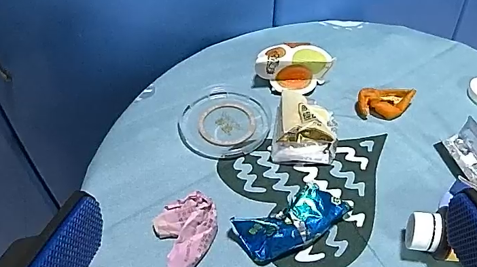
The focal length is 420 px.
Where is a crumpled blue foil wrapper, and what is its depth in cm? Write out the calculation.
Position in the image: (289, 223)
Edge pixels: (241, 246), (340, 199)
Apparent size = sqrt((340 - 241)**2 + (246 - 199)**2) = 110 px
Real size ~ 8.5 cm
Depth = focal length * real size / apparent size = 420 * 8.5 / 110 = 32.5 cm
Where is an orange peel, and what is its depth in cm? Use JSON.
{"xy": [385, 101], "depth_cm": 41.4}
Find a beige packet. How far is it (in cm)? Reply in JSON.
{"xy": [304, 132], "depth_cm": 36.5}
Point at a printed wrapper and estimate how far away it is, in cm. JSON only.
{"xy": [293, 61], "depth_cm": 42.3}
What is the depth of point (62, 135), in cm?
51.3
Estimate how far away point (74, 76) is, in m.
0.463
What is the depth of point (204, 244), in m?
0.295
